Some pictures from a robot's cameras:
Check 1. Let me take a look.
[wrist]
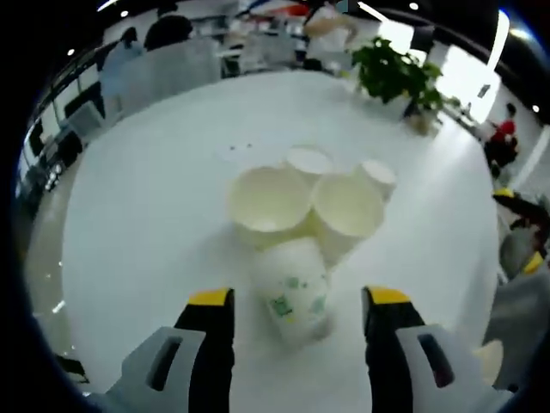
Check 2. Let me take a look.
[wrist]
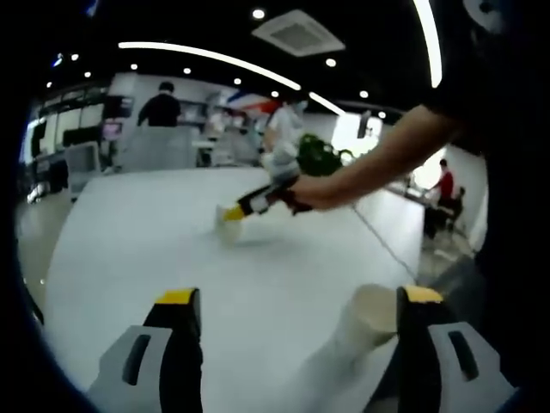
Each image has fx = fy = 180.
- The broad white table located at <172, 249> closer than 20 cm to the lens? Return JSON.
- {"answer": false}
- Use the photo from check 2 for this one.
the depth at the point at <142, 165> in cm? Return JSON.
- {"answer_cm": 73}
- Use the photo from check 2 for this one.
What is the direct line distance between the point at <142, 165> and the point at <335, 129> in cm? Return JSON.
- {"answer_cm": 528}
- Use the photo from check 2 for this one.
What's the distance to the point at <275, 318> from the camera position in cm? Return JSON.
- {"answer_cm": 24}
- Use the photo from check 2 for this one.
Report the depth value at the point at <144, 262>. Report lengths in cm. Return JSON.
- {"answer_cm": 25}
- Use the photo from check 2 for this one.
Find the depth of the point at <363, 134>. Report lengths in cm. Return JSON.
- {"answer_cm": 201}
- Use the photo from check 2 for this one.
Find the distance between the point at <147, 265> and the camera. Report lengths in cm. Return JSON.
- {"answer_cm": 25}
